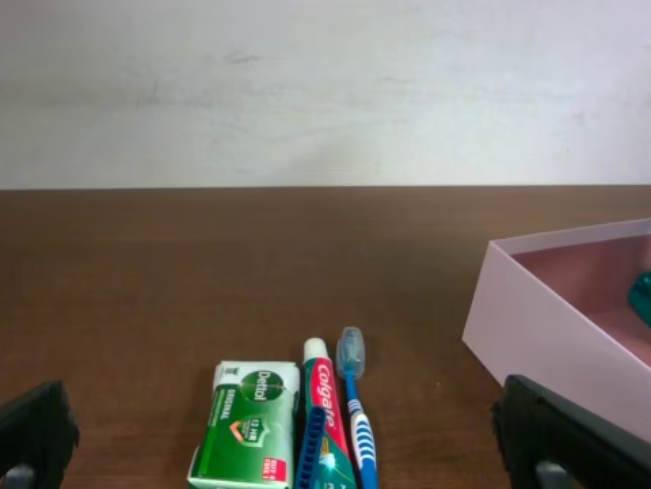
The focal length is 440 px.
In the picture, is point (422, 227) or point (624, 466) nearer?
point (624, 466)

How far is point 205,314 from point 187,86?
0.309 m

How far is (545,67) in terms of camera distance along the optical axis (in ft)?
1.892

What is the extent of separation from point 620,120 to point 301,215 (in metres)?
0.453

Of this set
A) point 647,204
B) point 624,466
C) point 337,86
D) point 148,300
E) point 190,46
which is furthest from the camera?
point 647,204

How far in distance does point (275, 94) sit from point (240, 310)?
0.981 ft

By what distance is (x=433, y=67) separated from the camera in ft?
1.835

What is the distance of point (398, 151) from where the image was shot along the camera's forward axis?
2.002ft

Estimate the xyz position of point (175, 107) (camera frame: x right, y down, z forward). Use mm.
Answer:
(-191, -173, 544)

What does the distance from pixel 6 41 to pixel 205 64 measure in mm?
231

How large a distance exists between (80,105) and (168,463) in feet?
1.514

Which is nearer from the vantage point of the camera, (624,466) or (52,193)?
(624,466)

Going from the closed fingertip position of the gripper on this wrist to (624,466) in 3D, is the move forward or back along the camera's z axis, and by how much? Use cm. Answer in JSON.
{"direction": "back", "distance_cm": 3.0}

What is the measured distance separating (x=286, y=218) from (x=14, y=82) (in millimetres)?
371

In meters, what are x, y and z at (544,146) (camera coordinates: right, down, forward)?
(0.300, -0.136, 0.630)

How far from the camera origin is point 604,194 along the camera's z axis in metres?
0.641

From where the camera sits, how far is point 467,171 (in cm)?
63.6

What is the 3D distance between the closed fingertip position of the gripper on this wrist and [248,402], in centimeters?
17.9

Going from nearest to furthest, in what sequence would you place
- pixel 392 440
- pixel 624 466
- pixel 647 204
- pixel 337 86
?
pixel 624 466, pixel 392 440, pixel 337 86, pixel 647 204

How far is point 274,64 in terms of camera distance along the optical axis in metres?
0.534

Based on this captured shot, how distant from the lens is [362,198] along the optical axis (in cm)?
59.4

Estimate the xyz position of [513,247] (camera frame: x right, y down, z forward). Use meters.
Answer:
(0.134, 0.002, 0.329)

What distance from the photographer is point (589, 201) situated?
62.0 centimetres

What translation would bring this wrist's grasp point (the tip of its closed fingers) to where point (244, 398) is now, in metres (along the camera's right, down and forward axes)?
(-0.040, 0.059, 0.167)

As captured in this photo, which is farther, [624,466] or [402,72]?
[402,72]

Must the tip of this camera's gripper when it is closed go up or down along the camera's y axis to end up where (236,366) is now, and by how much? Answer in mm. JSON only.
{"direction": "down", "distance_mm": 47}

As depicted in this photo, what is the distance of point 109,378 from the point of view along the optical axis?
1.006 ft
